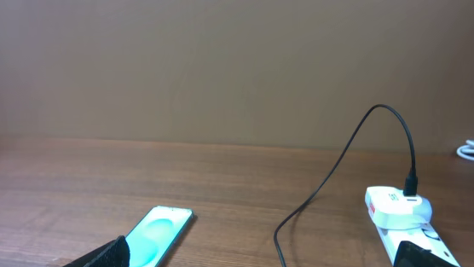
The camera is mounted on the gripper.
the phone at pixel (153, 235) side relative to gripper (left/right)	left
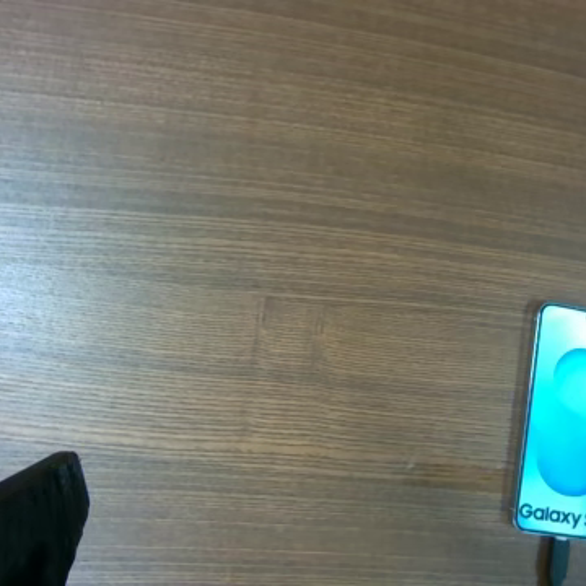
the phone at pixel (578, 401) side relative to gripper (left/right)	right
